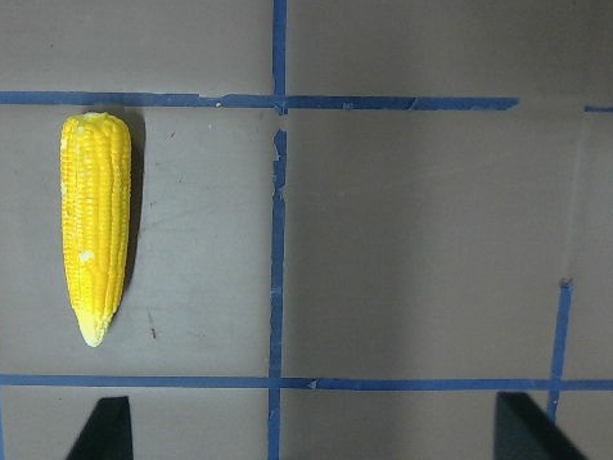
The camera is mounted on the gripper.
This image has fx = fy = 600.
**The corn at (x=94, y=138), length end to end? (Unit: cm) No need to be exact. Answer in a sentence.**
The overall length of the corn at (x=94, y=138) works out to 18 centimeters.

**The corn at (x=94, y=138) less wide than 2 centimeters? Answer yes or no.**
No.

